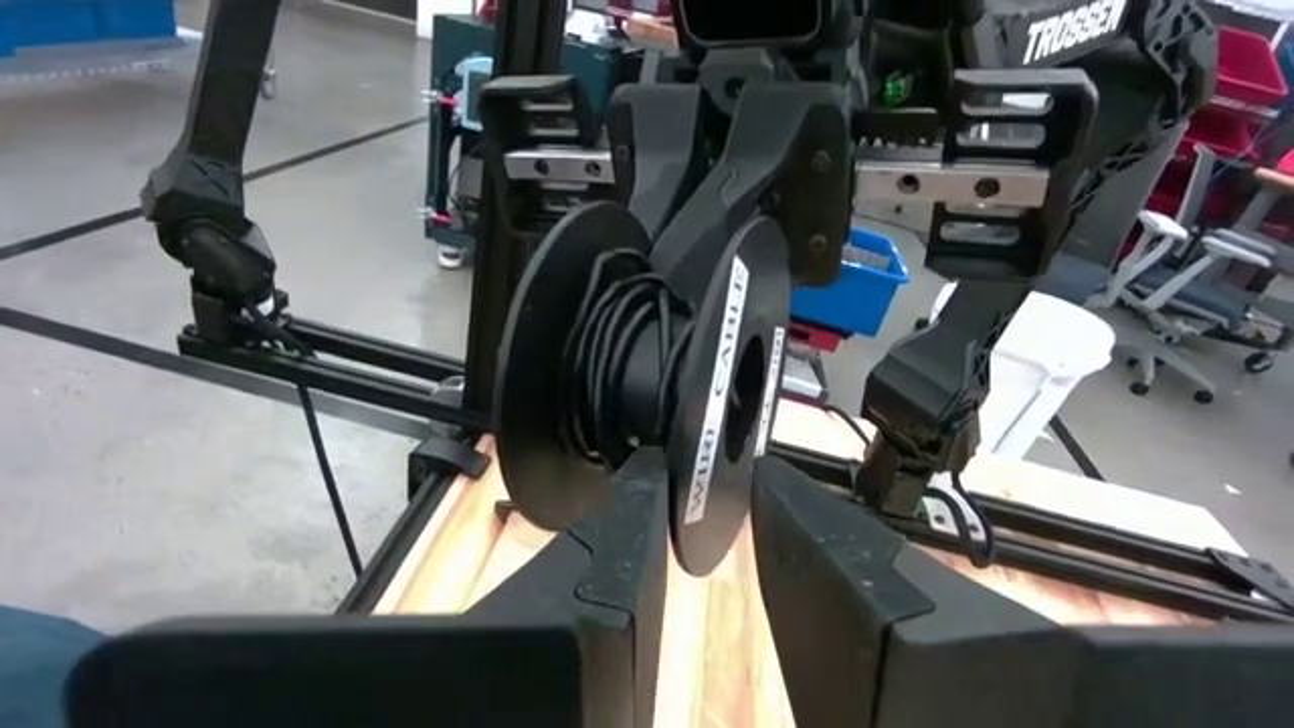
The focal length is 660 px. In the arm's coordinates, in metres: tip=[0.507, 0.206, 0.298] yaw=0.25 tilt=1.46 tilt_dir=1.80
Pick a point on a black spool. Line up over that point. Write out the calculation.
Black spool: pixel (658, 375)
Going straight down, the gripper lands at: (692, 555)
Error right in the image ≈ -0.010 m
Error up in the image ≈ 0.023 m
Image right, in the arm's axes = (cos(yaw), sin(yaw)) = (cos(0.25), sin(0.25)) = (0.969, 0.247)
Image up, in the arm's axes = (-sin(yaw), cos(yaw)) = (-0.247, 0.969)
Move = error right * image right + error up * image up = -0.010 * (0.969, 0.247) + 0.023 * (-0.247, 0.969) = (-0.015, 0.020) m
Goal = tip + move = (0.507, 0.206) + (-0.015, 0.020) = (0.492, 0.226) m
Length of the move = sqrt((-0.015)^2 + 0.020^2) = 0.025 m
Lined up before moving (within 0.02 m)? 0.025 >= 0.02, so no
